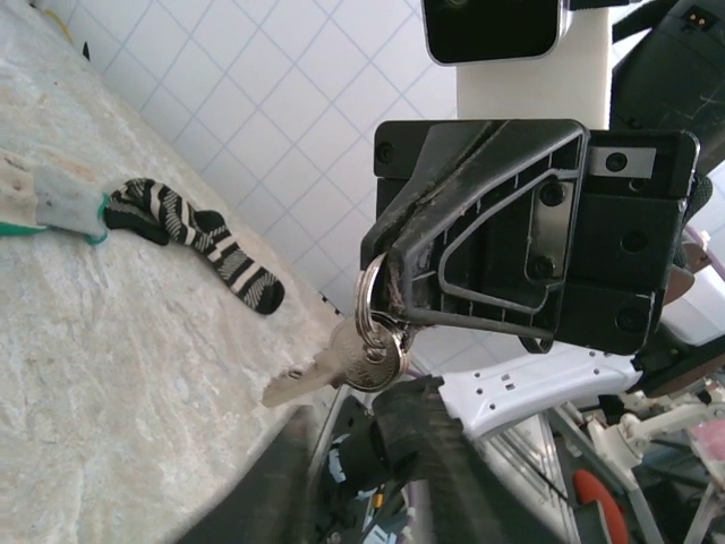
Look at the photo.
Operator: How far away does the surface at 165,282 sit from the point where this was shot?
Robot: roughly 18.9 inches
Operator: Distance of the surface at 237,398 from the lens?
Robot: roughly 17.9 inches
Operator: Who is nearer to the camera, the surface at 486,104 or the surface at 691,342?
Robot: the surface at 486,104
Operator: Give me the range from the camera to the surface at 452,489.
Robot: roughly 2.5 inches
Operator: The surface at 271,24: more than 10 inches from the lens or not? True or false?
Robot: true
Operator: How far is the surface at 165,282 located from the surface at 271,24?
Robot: roughly 16.0 inches
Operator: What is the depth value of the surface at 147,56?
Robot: roughly 26.9 inches
